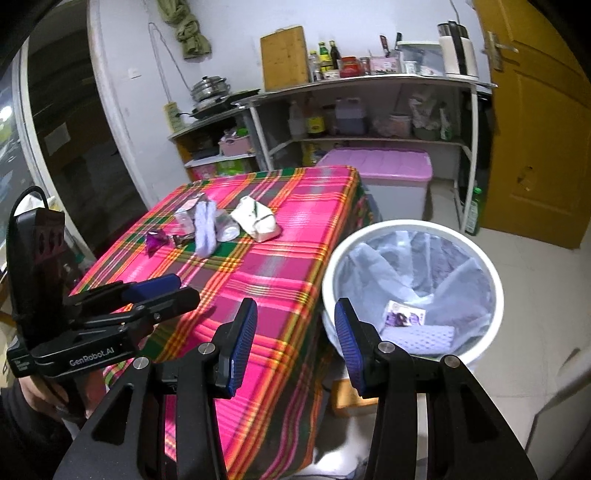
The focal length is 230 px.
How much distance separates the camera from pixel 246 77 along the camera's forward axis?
126.2 centimetres

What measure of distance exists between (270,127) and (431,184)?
3.456ft

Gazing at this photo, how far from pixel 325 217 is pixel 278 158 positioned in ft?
3.372

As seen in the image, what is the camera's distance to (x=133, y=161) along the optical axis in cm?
115.3

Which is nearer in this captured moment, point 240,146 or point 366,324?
point 366,324

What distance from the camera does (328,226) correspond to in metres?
0.324

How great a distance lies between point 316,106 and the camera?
1.109 meters

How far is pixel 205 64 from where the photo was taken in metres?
1.263

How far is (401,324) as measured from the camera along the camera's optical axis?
0.329 meters

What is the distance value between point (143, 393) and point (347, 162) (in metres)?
1.092

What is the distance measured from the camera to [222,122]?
1.242 metres

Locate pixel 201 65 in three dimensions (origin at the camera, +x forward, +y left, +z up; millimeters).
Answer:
(1275, 747, 1480)

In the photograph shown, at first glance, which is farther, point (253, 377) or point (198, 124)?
point (198, 124)

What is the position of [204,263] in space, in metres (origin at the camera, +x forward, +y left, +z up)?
(0.327, 0.136, -0.023)

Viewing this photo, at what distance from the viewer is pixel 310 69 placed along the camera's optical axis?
1040 mm

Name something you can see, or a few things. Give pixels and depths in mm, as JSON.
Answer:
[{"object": "white lined bin", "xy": [477, 259], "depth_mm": 249}, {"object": "small packet", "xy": [405, 318], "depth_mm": 335}, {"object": "pink-lidded tub", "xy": [377, 164], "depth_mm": 917}]

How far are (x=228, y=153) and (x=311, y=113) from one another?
0.532 meters

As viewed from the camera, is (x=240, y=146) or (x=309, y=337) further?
(x=240, y=146)
